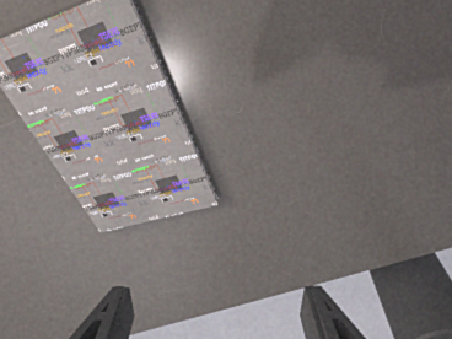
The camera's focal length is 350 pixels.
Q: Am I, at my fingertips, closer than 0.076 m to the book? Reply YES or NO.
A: NO
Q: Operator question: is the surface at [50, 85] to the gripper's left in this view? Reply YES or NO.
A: YES
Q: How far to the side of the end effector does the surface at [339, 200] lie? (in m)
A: right: 0.107 m
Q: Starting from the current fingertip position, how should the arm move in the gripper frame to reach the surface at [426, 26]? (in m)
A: right: 0.136 m; up: 0.089 m; forward: 0.144 m
